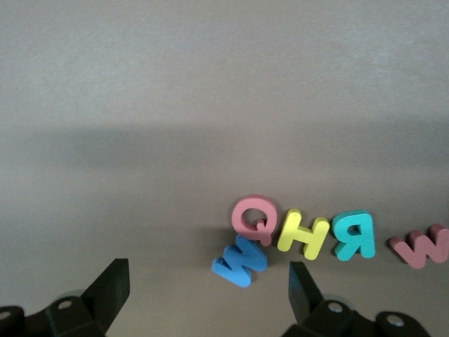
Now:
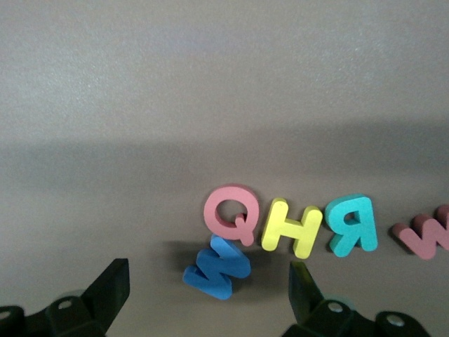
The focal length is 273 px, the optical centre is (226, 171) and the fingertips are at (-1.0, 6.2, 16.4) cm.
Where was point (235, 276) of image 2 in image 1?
[254, 269]
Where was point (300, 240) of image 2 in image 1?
[309, 244]
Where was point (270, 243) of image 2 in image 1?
[284, 245]
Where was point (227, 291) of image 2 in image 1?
[247, 281]
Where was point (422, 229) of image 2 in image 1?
[415, 244]
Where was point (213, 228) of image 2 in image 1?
[238, 230]
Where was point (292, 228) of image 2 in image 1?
[303, 234]
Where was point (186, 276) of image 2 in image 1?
[214, 266]
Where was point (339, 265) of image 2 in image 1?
[342, 268]
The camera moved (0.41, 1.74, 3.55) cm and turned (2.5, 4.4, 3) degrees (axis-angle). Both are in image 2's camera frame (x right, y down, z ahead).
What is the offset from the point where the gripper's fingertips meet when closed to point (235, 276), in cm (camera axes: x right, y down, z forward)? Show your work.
In image 1: (254, 269)
Lens distortion: small
Corrected for the turn = (254, 269) rotated by (-2.5, -4.4, -3) degrees = (239, 281)
Shift in y = 281 − 276 = 5 px, too small to triangulate
Depth ≈ 16.6 cm
Right of the camera = (x − centre x) × depth ÷ focal length = (235 − 226) × 16.6 ÷ 273 = 0.5 cm
Down from the camera = (y − centre y) × depth ÷ focal length = (276 − 171) × 16.6 ÷ 273 = 6.4 cm
From the fingertips = (right, down, depth) − fingertips = (0.5, 6.4, 16.6) − (-1.0, 6.2, 16.4) = (1.5, 0.2, 0.2) cm
Would closing now pinch that exact spot? yes
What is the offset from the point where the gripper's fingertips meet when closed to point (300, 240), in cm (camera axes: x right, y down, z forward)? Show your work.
In image 1: (309, 244)
Lens distortion: small, but the parallax is too slight for a reliable depth
Depth ≈ 15.7 cm
Right of the camera = (x − centre x) × depth ÷ focal length = (300 − 226) × 15.7 ÷ 273 = 4.3 cm
Down from the camera = (y − centre y) × depth ÷ focal length = (240 − 171) × 15.7 ÷ 273 = 4.0 cm
From the fingertips = (right, down, depth) − fingertips = (4.3, 4.0, 15.7) − (-1.0, 6.2, 16.4) = (5.3, -2.2, -0.7) cm
Would closing now pinch that exact spot? no
